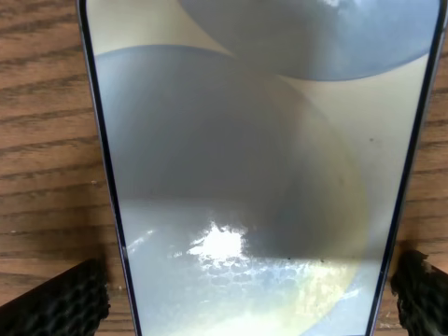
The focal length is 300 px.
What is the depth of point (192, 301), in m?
0.093
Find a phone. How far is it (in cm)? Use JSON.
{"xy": [261, 94], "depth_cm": 7.0}
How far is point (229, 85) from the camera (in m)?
0.069
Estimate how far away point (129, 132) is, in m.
0.074
